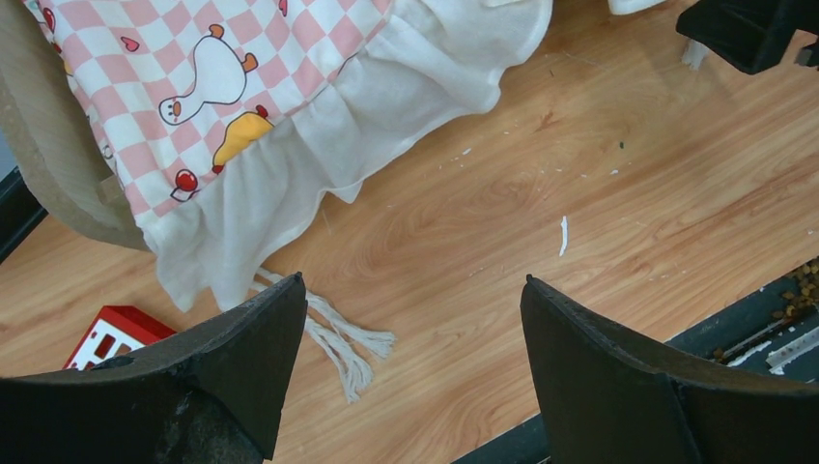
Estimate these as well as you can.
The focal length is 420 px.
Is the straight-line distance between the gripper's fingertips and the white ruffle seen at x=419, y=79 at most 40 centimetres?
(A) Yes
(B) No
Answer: A
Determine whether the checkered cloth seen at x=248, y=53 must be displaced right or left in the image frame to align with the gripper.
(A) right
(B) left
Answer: A
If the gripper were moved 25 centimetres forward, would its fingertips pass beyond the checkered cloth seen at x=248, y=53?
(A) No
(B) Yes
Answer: B
